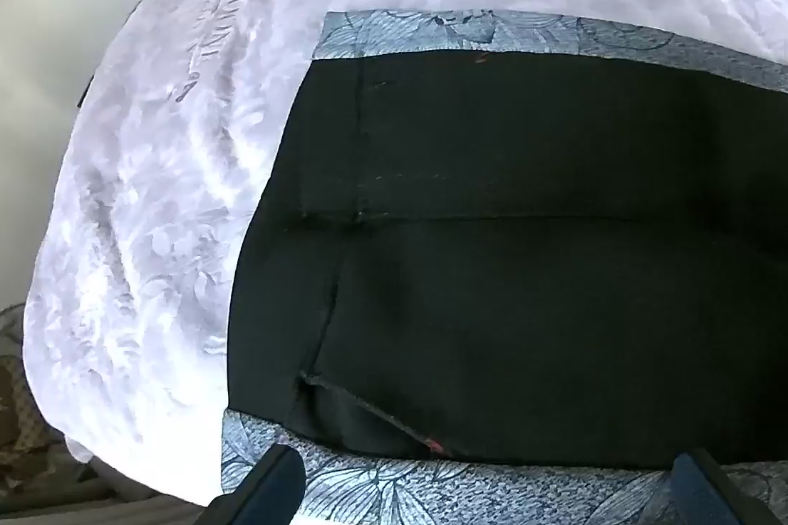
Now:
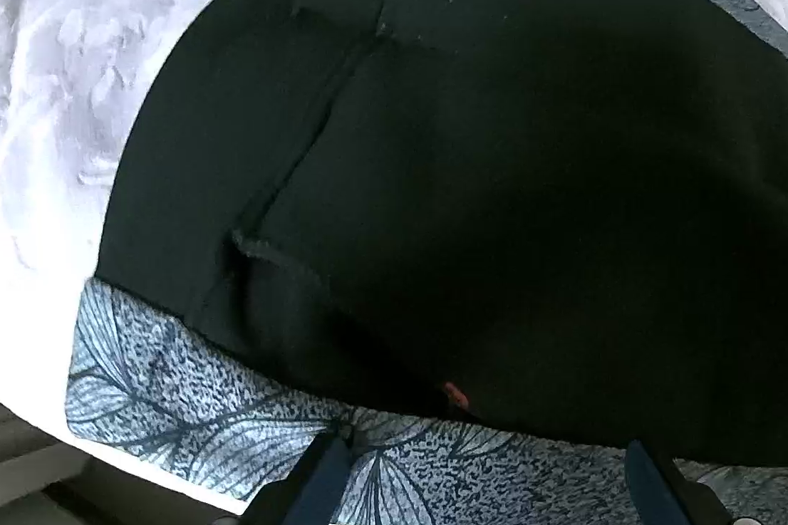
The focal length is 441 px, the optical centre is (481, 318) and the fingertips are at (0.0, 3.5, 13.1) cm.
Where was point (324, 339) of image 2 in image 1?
[360, 423]
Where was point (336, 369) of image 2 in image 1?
[368, 439]
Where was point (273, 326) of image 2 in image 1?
[332, 420]
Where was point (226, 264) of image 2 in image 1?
[300, 390]
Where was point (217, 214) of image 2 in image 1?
[289, 362]
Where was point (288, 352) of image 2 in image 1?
[342, 434]
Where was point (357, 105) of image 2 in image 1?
[352, 280]
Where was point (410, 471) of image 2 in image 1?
[414, 492]
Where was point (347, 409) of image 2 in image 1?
[374, 460]
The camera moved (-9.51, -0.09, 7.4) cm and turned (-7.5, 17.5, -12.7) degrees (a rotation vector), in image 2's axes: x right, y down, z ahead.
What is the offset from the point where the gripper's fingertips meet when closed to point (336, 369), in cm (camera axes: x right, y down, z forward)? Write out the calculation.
In image 1: (368, 439)
Lens distortion: small
Corrected for the turn = (368, 439) rotated by (7.5, -17.5, 12.7) degrees = (191, 345)
Parallax in x = 191 - 336 = -145 px
Pixels from centre = 191 - 481 = -290 px
Depth = (focal length * move right - pixels from centre * move ahead) / parallax = (441 * (-9.51) - (-290) * 7.4) / (-145) = (-4193.91 - (-2146)) / (-145) = -2047.91 / (-145) = 14.1 cm
Right of the camera ≈ -4.8 cm
Down from the camera ≈ 1.7 cm
Offset = (right, down, depth) - fingertips = (-4.8, 1.7, 14.1) - (0.0, 3.5, 13.1) = (-4.8, -1.8, 1.0) cm
Between the fingers? no
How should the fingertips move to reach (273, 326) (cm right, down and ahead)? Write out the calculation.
In image 1: (332, 420)
Lens distortion: large, but it has little effect on this depth
Corrected for the turn = (332, 420) rotated by (7.5, -17.5, 12.7) degrees = (148, 316)
Parallax in x = 148 - 273 = -125 px
Pixels from centre = 148 - 481 = -333 px
Depth = (focal length * move right - pixels from centre * move ahead) / parallax = (441 * (-9.51) - (-333) * 7.4) / (-125) = (-4193.91 - (-2464.2)) / (-125) = -1729.71 / (-125) = 13.8 cm
Right of the camera ≈ -7.1 cm
Down from the camera ≈ 0.3 cm
Offset = (right, down, depth) - fingertips = (-7.1, 0.3, 13.8) - (0.0, 3.5, 13.1) = (-7.1, -3.2, 0.7) cm
Between the fingers? no
